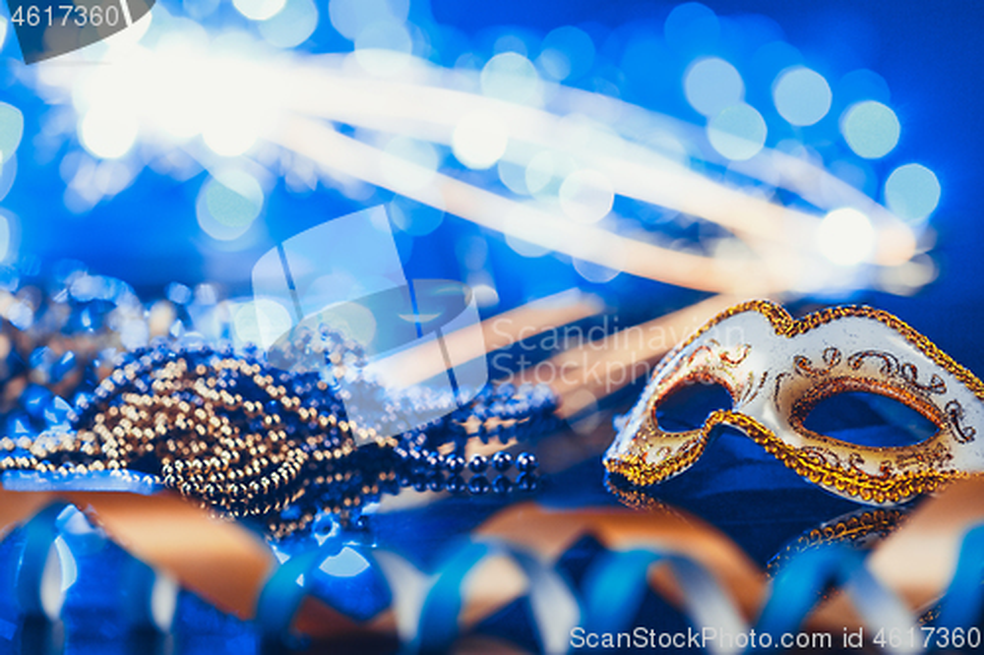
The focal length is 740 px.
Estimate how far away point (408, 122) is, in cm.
37.8
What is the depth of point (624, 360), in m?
0.36
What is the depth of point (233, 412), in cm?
25.6
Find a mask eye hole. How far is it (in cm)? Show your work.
Pixel: (868, 421)
Endpoints: (809, 414), (935, 429)
Size in the image = √((935 - 809)² + (429 - 414)²) = 127 px
Physical size ≈ 4.7 cm
Distance = focal length × physical size / size in the image = 740 × 4.7 / 127 = 27.4 cm
